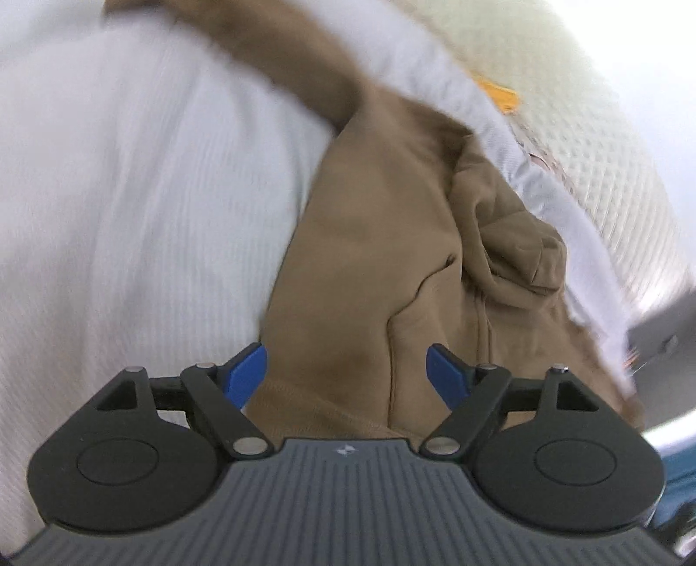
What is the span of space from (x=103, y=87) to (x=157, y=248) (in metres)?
0.21

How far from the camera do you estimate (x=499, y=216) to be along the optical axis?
46.3 cm

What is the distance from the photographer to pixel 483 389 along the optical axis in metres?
0.09

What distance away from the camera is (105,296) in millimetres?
155

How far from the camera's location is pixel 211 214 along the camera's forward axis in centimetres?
23.1

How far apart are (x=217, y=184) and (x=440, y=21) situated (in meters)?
0.93

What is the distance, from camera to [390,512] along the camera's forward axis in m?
0.04

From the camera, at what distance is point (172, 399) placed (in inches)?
3.37

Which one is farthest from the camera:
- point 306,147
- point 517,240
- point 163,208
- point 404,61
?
point 404,61

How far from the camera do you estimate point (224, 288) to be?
0.21 metres

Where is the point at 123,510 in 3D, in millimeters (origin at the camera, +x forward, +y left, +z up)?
(36, 41, -42)

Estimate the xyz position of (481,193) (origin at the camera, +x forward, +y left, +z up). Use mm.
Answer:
(418, -181, 117)

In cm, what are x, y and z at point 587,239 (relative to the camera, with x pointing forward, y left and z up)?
(70.7, -63.9, 10.3)

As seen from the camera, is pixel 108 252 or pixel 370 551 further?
pixel 108 252

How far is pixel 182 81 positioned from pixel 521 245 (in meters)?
0.47

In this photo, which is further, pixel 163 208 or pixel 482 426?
pixel 163 208

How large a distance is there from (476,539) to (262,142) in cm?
33.7

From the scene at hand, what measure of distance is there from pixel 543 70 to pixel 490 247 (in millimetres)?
767

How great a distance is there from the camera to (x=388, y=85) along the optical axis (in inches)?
22.54

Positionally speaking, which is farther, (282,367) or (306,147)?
(306,147)

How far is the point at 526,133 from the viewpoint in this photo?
85.0 centimetres

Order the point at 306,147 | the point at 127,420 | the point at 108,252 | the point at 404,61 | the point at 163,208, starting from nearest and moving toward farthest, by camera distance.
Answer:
the point at 127,420 < the point at 108,252 < the point at 163,208 < the point at 306,147 < the point at 404,61

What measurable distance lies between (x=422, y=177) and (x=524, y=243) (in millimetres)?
168
